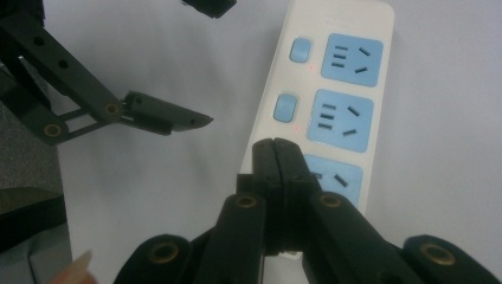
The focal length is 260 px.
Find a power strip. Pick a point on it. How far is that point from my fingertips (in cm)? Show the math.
Where the fingertips would meet: pixel (270, 161), depth ≈ 11.2 cm
Power strip: pixel (320, 110), depth ≈ 15.2 cm
Forward = object depth - fingertip depth = 15.2 - 11.2 = 4.0 cm
Right of the fingertips ≈ 3.3 cm
Down from the fingertips ≈ -2.7 cm
Straight-line distance = √(forward² + right² + down²) = √(4.0² + 3.3² + (-2.7)²) = 5.8 cm
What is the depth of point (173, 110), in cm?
12.4
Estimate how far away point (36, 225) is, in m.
0.305
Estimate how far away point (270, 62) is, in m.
0.197
